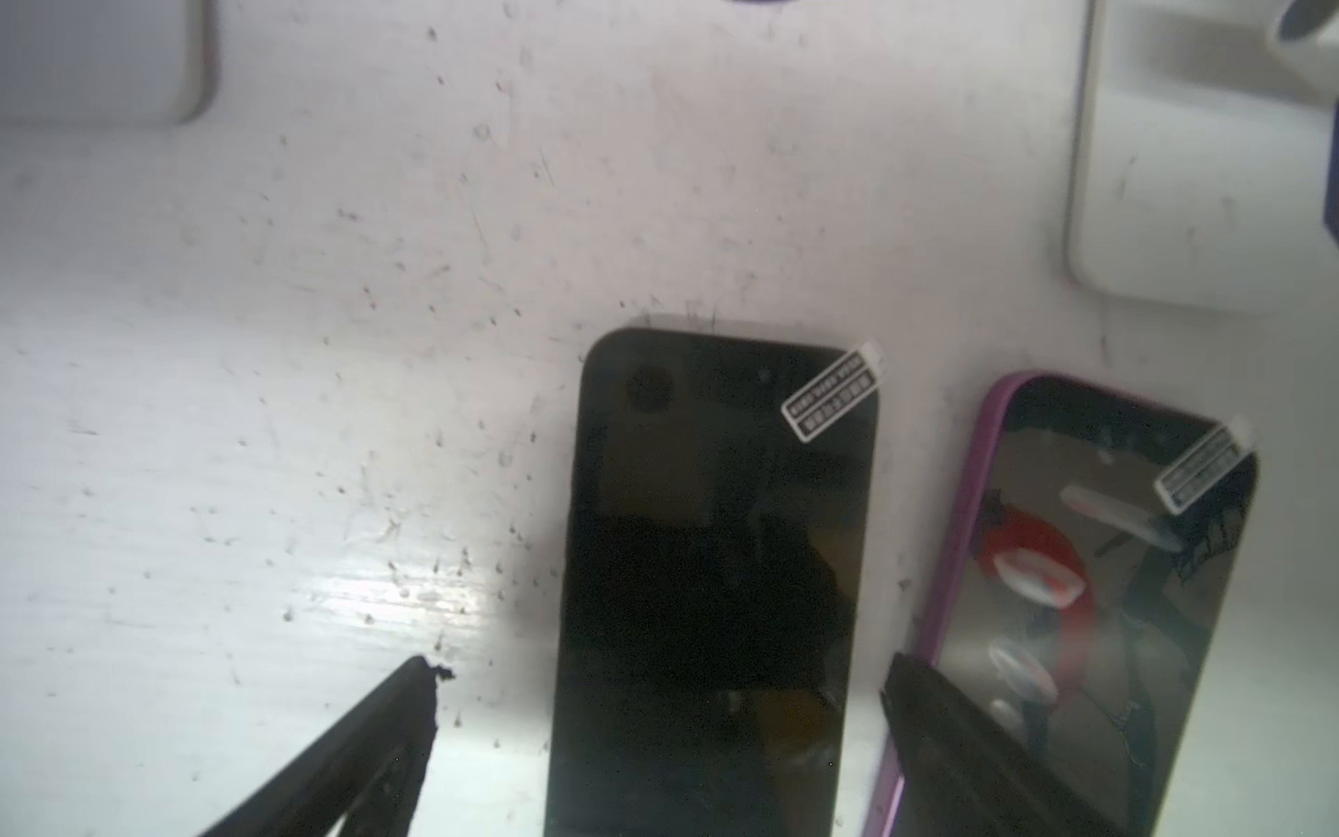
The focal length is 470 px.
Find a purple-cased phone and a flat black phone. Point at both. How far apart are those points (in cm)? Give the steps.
Purple-cased phone: pixel (1086, 579), depth ≈ 11.8 cm
Flat black phone: pixel (717, 543), depth ≈ 11.6 cm
Offset across the image ≈ 9.4 cm
Depth offset = 11.8 - 11.6 = 0.2 cm
Total distance = √(offset across the image² + depth offset²) = √(9.4² + 0.2²) = 9.4 cm
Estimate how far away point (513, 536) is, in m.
0.12
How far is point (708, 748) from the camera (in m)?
0.12
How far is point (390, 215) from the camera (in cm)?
11.5
